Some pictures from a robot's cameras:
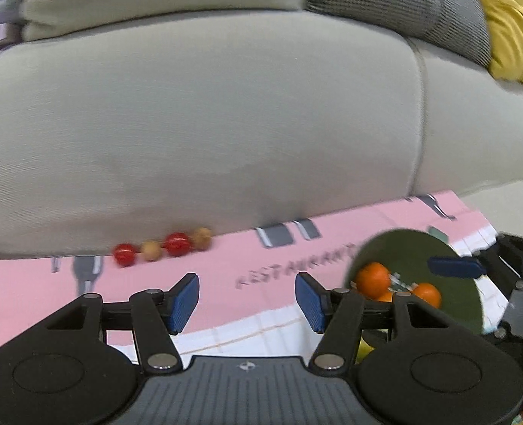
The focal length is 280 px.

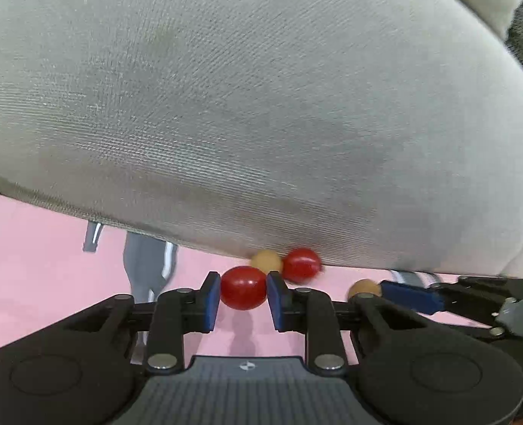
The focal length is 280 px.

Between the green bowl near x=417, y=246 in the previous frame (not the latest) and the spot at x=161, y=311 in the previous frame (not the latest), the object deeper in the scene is the green bowl near x=417, y=246 in the previous frame (not the latest).
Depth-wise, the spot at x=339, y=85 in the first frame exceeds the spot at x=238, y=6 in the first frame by 4.9 centimeters.
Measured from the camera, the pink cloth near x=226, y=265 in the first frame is 34.3 centimeters away.
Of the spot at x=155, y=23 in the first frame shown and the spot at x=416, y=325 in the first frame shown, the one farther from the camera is the spot at x=155, y=23 in the first frame shown.
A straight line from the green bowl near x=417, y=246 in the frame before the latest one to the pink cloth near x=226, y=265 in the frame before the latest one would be 23.4 centimeters long.
